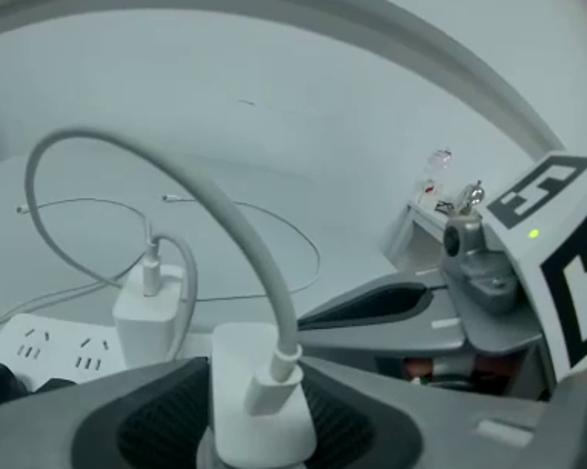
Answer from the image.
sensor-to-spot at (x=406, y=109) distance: 100.3 cm
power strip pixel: (x=56, y=351)
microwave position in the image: microwave not visible
